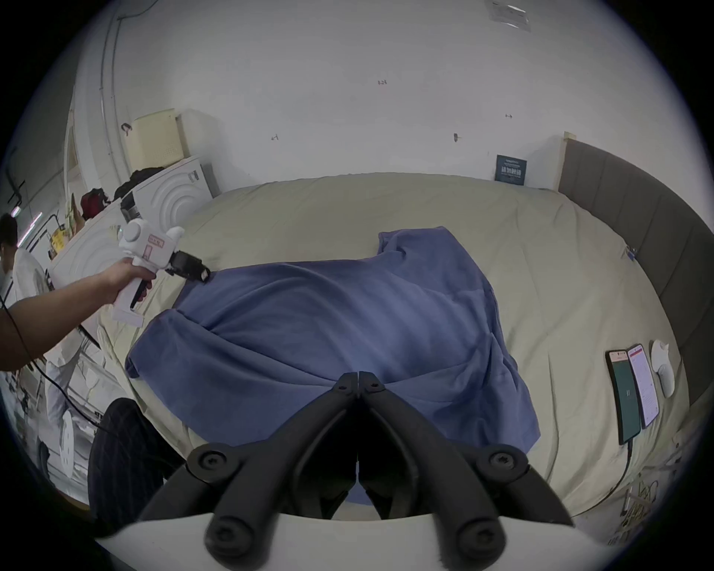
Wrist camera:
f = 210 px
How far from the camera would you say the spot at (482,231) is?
42.4 centimeters.
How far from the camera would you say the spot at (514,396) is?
16.0 centimeters.
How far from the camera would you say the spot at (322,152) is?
100.3 centimeters.
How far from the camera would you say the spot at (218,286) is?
35.8 centimeters.
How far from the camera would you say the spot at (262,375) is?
22.2 centimeters.
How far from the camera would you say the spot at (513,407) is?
15.2 centimeters.
